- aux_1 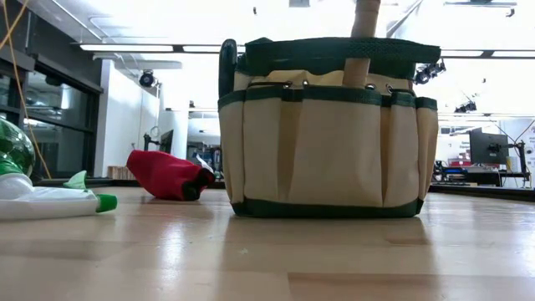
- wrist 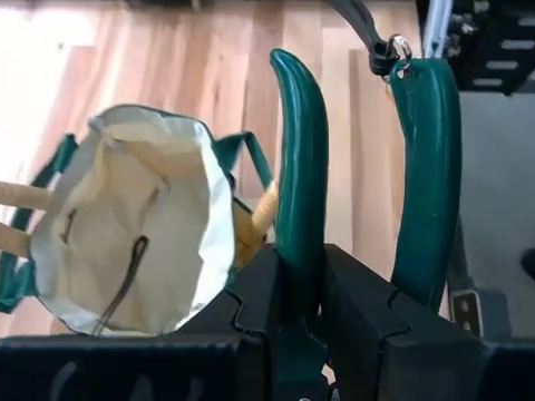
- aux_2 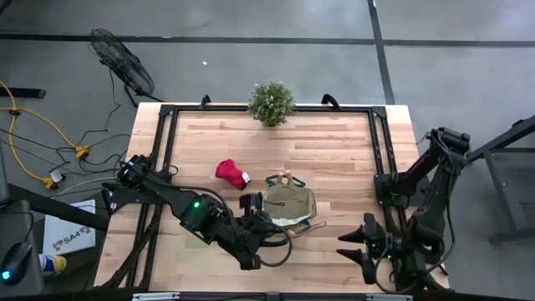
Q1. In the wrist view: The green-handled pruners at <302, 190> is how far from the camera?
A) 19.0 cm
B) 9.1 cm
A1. B)

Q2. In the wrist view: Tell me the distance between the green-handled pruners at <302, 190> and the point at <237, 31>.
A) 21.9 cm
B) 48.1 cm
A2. B)

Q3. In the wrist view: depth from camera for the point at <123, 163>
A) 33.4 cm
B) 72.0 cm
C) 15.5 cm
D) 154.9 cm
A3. A)

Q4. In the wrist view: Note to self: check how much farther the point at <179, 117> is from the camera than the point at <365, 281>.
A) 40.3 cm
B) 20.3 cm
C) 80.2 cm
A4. B)

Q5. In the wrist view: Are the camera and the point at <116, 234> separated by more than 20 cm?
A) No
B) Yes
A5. B)

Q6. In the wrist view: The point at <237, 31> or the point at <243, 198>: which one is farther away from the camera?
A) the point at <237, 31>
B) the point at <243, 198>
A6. A)

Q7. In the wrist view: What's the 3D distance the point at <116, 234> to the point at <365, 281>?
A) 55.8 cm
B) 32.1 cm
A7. B)

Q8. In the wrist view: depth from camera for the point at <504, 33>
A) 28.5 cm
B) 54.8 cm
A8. B)

